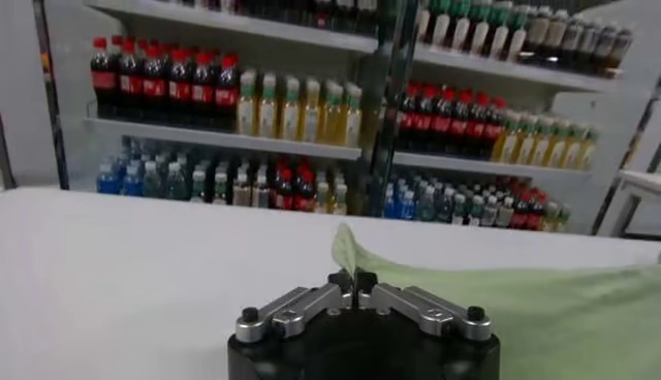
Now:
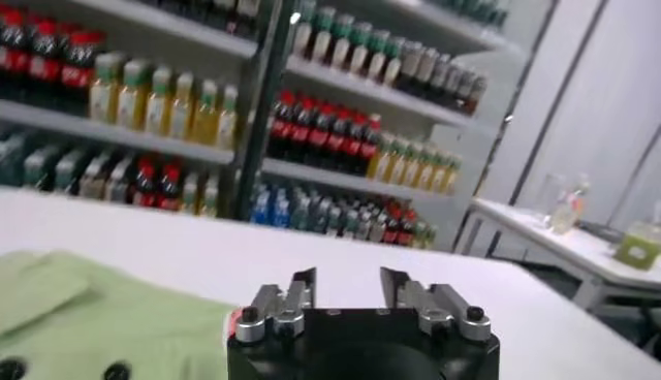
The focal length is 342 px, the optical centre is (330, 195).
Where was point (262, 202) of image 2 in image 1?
[389, 194]
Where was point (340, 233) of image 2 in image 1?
[465, 220]
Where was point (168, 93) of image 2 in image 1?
[300, 99]
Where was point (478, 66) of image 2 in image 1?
[618, 18]
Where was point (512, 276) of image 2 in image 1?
out of view
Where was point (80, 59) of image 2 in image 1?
[228, 80]
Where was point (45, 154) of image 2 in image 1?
[204, 167]
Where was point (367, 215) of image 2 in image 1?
[493, 199]
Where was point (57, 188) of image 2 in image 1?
[215, 197]
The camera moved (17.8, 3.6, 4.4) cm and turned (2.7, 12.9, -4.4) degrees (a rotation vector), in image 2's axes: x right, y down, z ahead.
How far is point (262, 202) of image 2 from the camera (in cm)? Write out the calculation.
In image 1: (389, 194)
Lens distortion: small
Without the rotation = (389, 194) rotated by (-2.7, -12.9, 4.4) degrees = (311, 212)
Disparity in x = 311 - 262 = 49 px
Pixels from centre = 311 - 330 = -19 px
Depth = (focal length · move right - pixels from centre · move ahead) / disparity = (342 · 17.8 - (-19) · 4.4) / 49 = (6087.6 - (-83.6)) / 49 = 6171.2 / 49 = 125.9 cm
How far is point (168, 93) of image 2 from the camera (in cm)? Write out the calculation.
In image 1: (300, 99)
Lens distortion: small
Without the rotation = (300, 99) rotated by (-2.7, -12.9, 4.4) degrees = (228, 107)
Disparity in x = 228 - 168 = 60 px
Pixels from centre = 228 - 330 = -102 px
Depth = (focal length · move right - pixels from centre · move ahead) / disparity = (342 · 17.8 - (-102) · 4.4) / 60 = (6087.6 - (-448.8)) / 60 = 6536.4 / 60 = 108.9 cm
